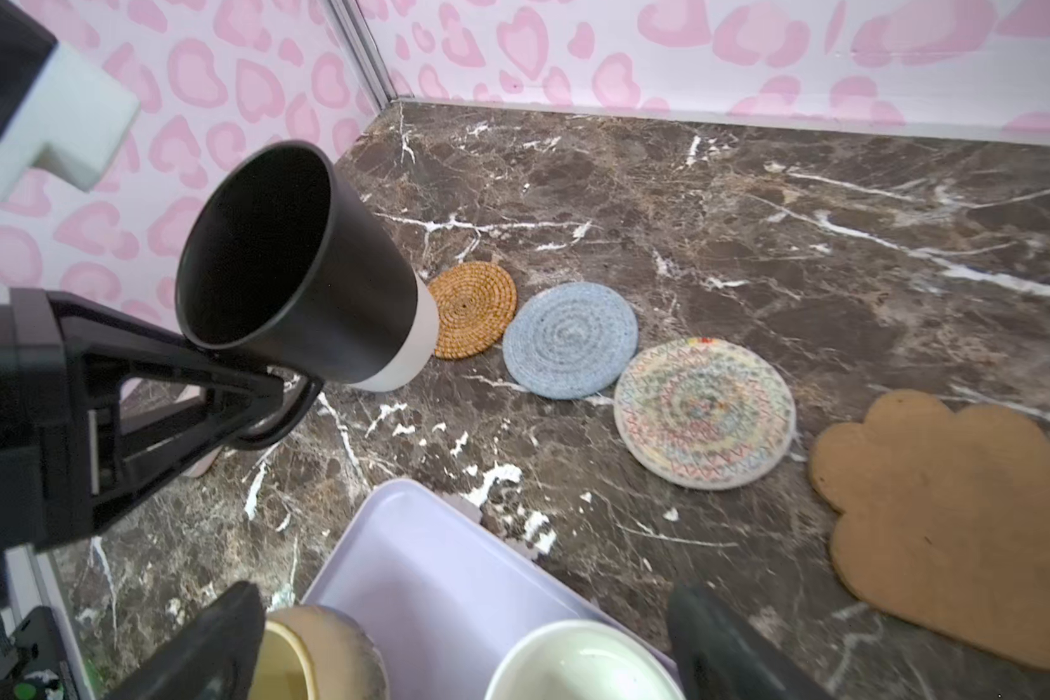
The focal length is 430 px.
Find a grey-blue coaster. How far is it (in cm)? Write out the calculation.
Location: (573, 334)
Endpoints: (535, 393), (607, 287)
Apparent size = √((607 − 535)² + (393 − 287)²) = 128 px
True size ≈ 10.6 cm
Distance from the camera = focal length × true size / apparent size = 430 × 10.6 / 128 = 35.6 cm
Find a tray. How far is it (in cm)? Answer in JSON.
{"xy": [442, 593], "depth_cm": 29.2}
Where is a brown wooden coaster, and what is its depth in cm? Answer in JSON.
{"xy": [475, 289], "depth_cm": 41.6}
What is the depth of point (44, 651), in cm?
38.2
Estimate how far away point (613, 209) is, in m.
0.410
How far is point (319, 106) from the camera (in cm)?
67.3
